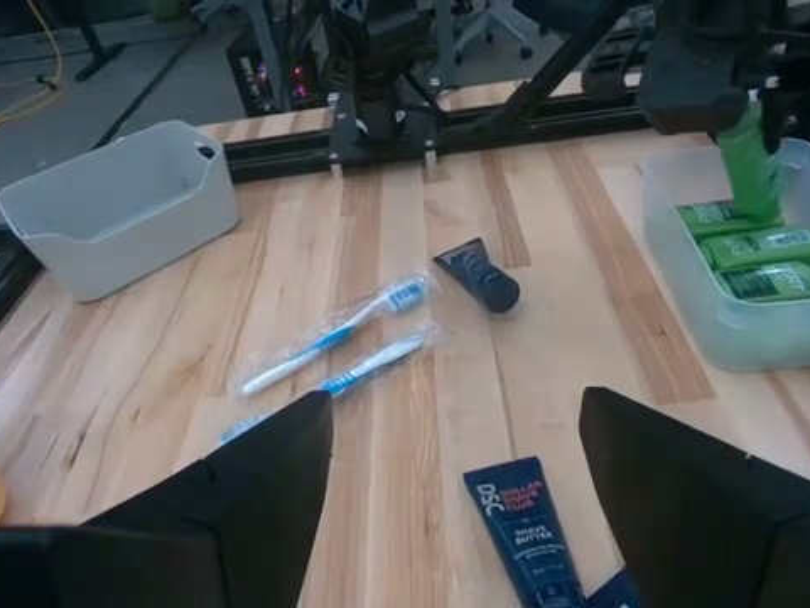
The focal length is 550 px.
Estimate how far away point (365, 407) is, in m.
0.375
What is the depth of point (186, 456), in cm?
36.5
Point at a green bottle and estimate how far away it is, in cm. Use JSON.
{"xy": [745, 250], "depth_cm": 39.9}
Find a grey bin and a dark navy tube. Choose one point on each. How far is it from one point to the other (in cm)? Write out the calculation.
Grey bin: pixel (115, 211), depth ≈ 60.1 cm
Dark navy tube: pixel (508, 490), depth ≈ 30.7 cm
Gap in the image plane ≈ 43.7 cm
Depth gap = 60.1 - 30.7 = 29.4 cm
Distance = √(gap in the image plane² + depth gap²) = √(43.7² + 29.4²) = 52.7 cm
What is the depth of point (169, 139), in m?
0.600
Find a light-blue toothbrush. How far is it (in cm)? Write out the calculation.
Location: (407, 293)
Edge pixels: (243, 383), (427, 283)
Size in pixels = √((427 - 243)² + (383 - 283)²) = 209 px
True size ≈ 16.5 cm
Depth = focal length · true size / size in pixels = 550 · 16.5 / 209 = 43.4 cm
